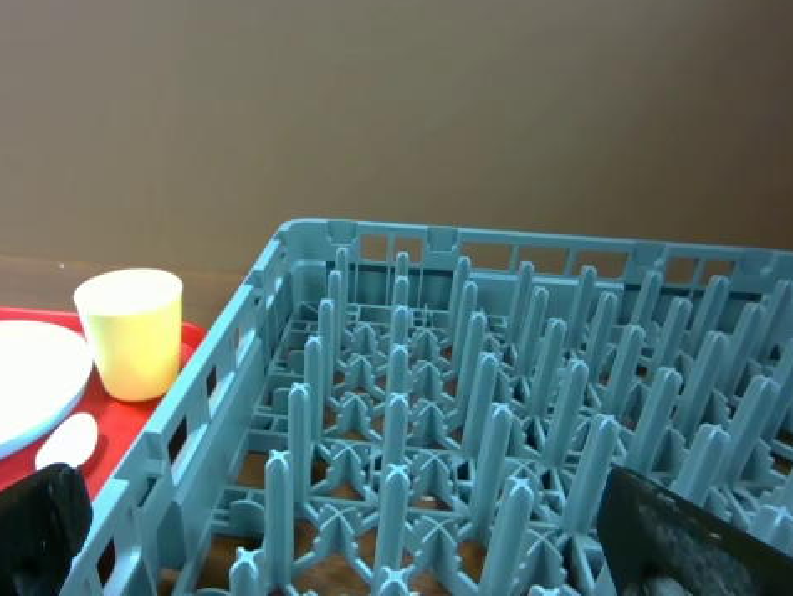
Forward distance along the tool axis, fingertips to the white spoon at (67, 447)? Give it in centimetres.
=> About 20.0 centimetres along the axis.
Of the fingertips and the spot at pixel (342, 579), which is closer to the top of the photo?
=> The fingertips are closer to the top edge than the spot at pixel (342, 579).
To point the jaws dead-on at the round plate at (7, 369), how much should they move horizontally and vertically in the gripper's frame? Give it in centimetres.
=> Shift 27.0 centimetres left and 16.5 centimetres down.
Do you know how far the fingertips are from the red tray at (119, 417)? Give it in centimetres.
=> Distance is 33.5 centimetres.
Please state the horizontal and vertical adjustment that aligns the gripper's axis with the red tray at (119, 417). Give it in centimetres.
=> Go 15.9 centimetres left and 17.0 centimetres down.
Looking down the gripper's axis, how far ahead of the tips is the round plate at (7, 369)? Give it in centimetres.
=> Estimated 29.6 centimetres.
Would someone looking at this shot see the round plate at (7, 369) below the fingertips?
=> No.
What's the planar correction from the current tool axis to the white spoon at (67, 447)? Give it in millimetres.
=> It's 175 millimetres left and 162 millimetres down.
